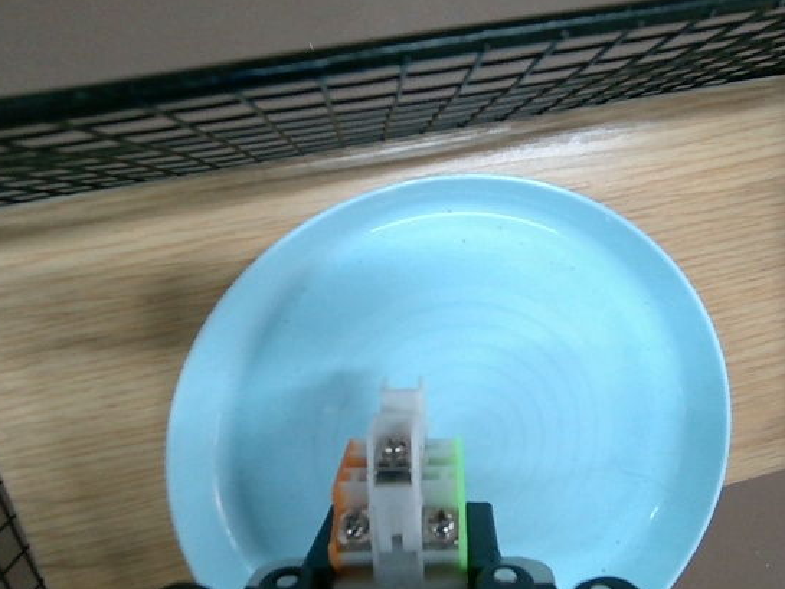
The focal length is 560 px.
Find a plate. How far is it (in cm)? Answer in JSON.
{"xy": [450, 406], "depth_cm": 19.8}
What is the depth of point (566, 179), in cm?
19.1
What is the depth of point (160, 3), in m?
0.29
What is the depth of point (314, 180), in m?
0.18
